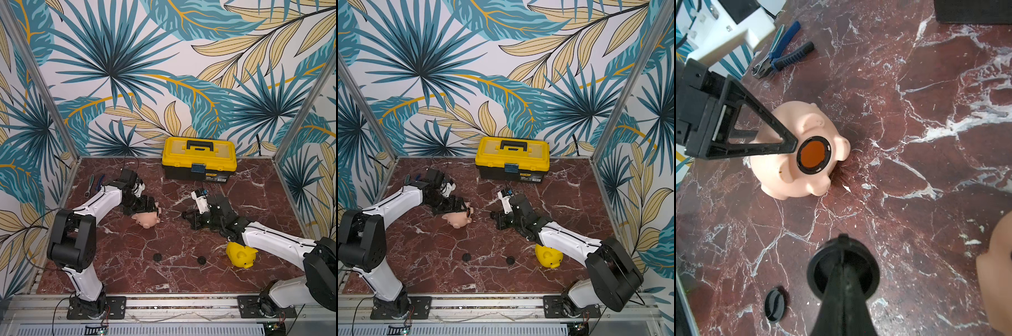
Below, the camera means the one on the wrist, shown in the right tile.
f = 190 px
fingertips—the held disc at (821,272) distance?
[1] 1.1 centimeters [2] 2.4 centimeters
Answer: [1]
